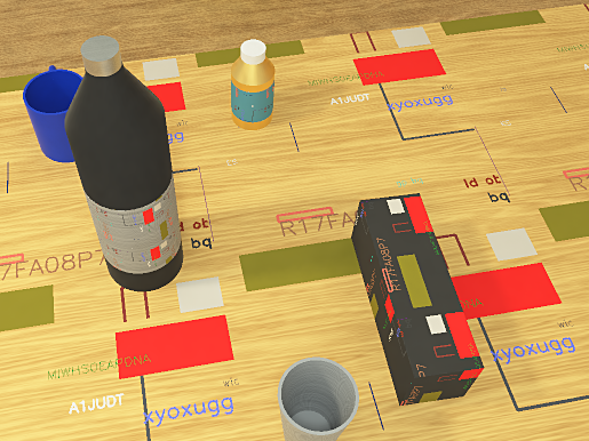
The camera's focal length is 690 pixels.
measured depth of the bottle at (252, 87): 848 mm
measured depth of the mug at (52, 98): 863 mm
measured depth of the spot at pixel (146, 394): 695 mm
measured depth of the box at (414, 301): 694 mm
